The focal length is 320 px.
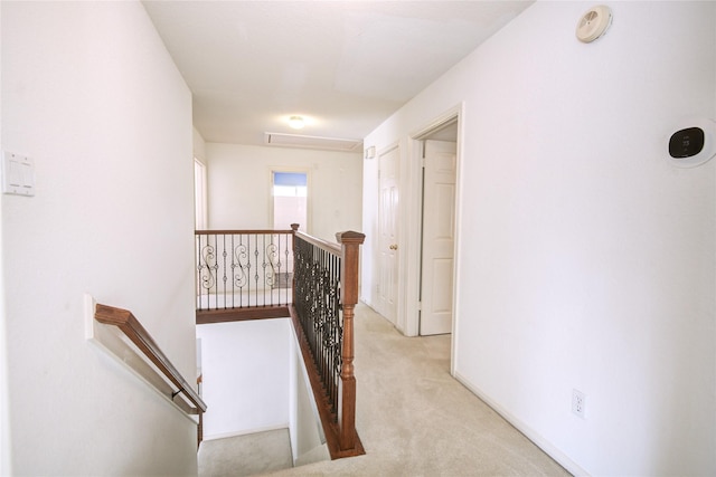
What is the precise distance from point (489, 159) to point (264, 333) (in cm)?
374

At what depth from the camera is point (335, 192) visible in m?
5.75

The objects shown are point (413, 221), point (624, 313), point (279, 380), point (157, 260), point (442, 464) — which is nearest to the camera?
point (624, 313)

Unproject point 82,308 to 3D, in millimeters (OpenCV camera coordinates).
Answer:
(-1015, 259, 1171)

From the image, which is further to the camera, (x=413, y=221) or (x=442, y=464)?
(x=413, y=221)

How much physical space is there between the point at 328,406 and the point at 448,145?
8.57 ft

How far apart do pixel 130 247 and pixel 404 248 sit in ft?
7.63

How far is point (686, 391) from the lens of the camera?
1.13m

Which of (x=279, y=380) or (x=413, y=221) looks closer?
(x=413, y=221)

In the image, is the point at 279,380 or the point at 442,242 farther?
the point at 279,380

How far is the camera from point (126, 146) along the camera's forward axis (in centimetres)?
165

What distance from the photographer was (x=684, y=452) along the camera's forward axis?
1.13 meters

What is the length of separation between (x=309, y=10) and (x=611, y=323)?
223cm

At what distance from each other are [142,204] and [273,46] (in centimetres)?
140

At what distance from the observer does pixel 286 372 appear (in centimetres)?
469

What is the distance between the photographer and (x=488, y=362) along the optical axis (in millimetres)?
2102

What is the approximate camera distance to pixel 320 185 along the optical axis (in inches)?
223

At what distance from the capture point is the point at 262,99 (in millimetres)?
3309

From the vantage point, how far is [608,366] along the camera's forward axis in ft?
4.51

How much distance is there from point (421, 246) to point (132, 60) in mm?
2620

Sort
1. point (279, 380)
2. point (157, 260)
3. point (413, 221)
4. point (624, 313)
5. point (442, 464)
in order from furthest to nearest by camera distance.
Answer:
point (279, 380), point (413, 221), point (157, 260), point (442, 464), point (624, 313)

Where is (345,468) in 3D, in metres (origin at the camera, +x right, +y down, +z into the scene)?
(-0.06, 1.12, 1.54)

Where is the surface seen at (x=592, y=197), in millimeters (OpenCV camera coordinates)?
(1056, -187, 1434)
